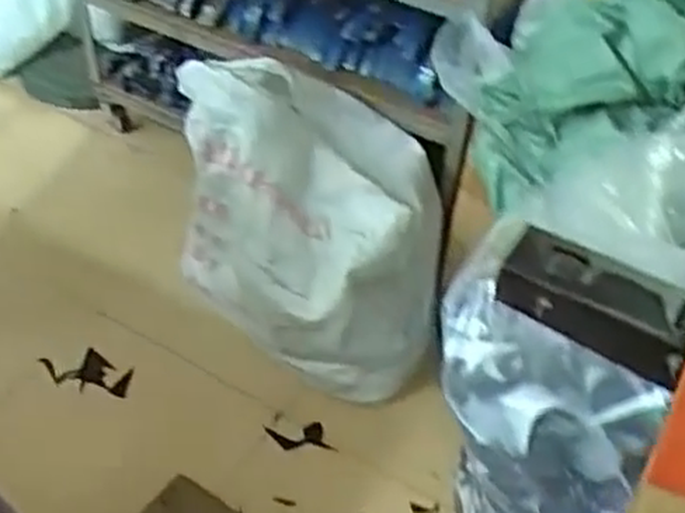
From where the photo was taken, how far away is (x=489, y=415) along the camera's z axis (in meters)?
1.005

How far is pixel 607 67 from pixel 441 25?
14.98 inches

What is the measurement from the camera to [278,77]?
1713mm

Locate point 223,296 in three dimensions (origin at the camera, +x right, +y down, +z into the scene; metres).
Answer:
(-0.239, 0.081, 1.772)

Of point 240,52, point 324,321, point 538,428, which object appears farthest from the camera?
point 240,52

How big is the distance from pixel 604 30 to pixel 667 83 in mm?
128

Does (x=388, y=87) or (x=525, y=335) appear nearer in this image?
(x=525, y=335)

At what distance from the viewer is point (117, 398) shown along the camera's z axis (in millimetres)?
1730

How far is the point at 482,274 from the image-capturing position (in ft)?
3.369

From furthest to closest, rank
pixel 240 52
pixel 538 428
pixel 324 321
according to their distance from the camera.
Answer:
pixel 240 52 → pixel 324 321 → pixel 538 428

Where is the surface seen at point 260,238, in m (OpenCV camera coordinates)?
(-0.154, -0.033, 1.652)

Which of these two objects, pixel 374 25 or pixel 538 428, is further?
pixel 374 25

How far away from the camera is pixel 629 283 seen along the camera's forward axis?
736 mm

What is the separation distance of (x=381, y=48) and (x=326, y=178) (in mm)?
406

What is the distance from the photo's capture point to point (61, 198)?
2.002 m

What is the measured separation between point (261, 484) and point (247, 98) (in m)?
0.731

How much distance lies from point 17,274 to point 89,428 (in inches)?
16.62

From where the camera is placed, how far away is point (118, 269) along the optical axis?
191.0 cm

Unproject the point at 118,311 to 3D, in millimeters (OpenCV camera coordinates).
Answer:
(-468, 116, 1842)

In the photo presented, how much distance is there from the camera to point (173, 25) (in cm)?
188.2

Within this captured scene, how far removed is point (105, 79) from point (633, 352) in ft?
5.717

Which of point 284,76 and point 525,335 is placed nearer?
point 525,335

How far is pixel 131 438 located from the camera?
1689 mm
